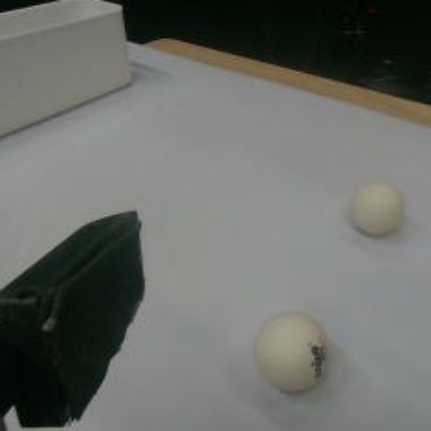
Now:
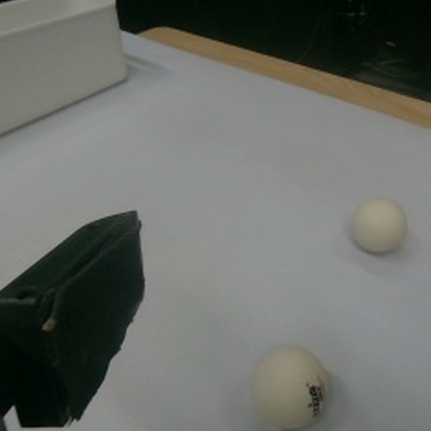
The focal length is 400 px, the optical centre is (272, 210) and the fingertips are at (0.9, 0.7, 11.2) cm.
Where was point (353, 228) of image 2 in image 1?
[352, 213]
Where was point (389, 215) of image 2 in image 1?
[387, 197]
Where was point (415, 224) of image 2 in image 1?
[412, 209]
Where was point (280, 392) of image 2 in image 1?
[282, 355]
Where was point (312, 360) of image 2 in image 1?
[313, 323]
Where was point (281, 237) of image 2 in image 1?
[282, 223]
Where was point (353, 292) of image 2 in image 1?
[352, 271]
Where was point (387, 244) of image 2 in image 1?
[386, 227]
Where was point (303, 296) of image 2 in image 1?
[303, 275]
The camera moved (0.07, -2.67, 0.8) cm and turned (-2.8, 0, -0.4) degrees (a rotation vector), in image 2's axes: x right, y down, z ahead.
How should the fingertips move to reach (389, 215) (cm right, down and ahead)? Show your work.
Match in image 1: (387, 197)
Lens distortion: small
Without the rotation = (387, 197) rotated by (2.8, 0, 0.4) degrees = (387, 178)
Shift in y = 178 − 215 = -37 px
Pixels from centre = 178 − 210 = -32 px
Depth = (focal length × move down − pixels from centre × move ahead) / shift = (400 × (-2.67) − (-32) × 0.8) / (-37) = (-1068 − (-25.6)) / (-37) = -1042.4 / (-37) = 28.2 cm
Right of the camera = (x − centre x) × depth / focal length = (389 − 272) × 28.2 / 400 = 8.2 cm
Down from the camera = (y − centre y) × depth / focal length = (215 − 210) × 28.2 / 400 = 0.4 cm
From the fingertips = (right, down, depth) − fingertips = (8.2, 0.4, 28.2) − (0.9, 0.7, 11.2) = (7.3, -0.3, 17.0) cm
Between the fingers? no
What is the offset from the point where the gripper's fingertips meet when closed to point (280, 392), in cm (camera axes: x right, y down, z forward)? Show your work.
Match in image 1: (282, 355)
Lens distortion: small
Without the rotation = (282, 355) rotated by (2.8, 0, 0.4) degrees = (281, 333)
Shift in y = 333 − 392 = -59 px
Pixels from centre = 333 − 210 = 123 px
Depth = (focal length × move down − pixels from centre × move ahead) / shift = (400 × (-2.67) − 123 × 0.8) / (-59) = (-1068 − 98.4) / (-59) = -1166.4 / (-59) = 19.8 cm
Right of the camera = (x − centre x) × depth / focal length = (280 − 272) × 19.8 / 400 = 0.4 cm
Down from the camera = (y − centre y) × depth / focal length = (392 − 210) × 19.8 / 400 = 9.0 cm
From the fingertips = (right, down, depth) − fingertips = (0.4, 9.0, 19.8) − (0.9, 0.7, 11.2) = (-0.5, 8.3, 8.6) cm
Between the fingers? no
